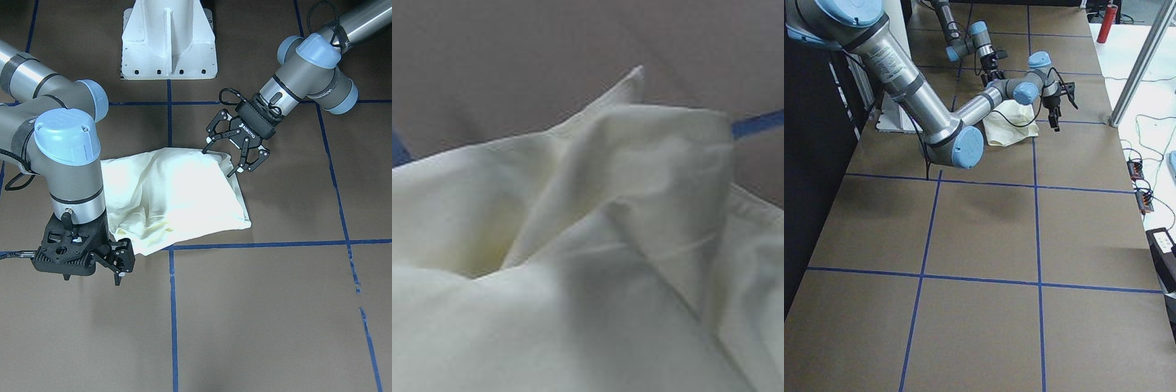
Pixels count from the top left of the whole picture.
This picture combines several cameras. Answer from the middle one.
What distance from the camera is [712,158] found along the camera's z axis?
35.7 centimetres

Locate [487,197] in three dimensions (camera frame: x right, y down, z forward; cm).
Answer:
(-3.7, 0.0, 31.0)

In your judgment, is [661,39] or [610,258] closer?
[610,258]

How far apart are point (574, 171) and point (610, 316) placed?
0.07m

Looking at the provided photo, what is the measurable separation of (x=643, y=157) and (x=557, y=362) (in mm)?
116

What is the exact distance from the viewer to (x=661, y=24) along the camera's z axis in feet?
1.42

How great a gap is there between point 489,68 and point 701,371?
0.552 feet

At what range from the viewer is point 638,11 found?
0.44 metres

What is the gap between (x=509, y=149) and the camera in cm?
33.1

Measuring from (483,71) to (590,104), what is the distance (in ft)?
0.16

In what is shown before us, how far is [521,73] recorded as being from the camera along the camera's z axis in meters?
0.37

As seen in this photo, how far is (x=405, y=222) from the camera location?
289 mm

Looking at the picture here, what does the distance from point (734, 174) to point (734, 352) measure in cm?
9.6

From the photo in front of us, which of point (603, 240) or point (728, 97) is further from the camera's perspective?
point (728, 97)

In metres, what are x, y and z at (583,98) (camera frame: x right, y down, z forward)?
(-0.002, -0.042, 0.370)

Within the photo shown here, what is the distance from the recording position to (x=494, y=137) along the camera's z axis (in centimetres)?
33.8

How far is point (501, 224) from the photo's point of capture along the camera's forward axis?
30.3 centimetres

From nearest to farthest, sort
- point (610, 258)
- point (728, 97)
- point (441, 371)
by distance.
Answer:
1. point (441, 371)
2. point (610, 258)
3. point (728, 97)

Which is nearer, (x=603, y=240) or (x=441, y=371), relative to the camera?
(x=441, y=371)

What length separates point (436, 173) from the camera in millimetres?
312

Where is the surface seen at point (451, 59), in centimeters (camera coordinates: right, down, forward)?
(-5.9, -5.9, 37.0)

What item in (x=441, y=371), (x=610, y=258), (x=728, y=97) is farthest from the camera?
(x=728, y=97)

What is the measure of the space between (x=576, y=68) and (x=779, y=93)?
0.340 feet
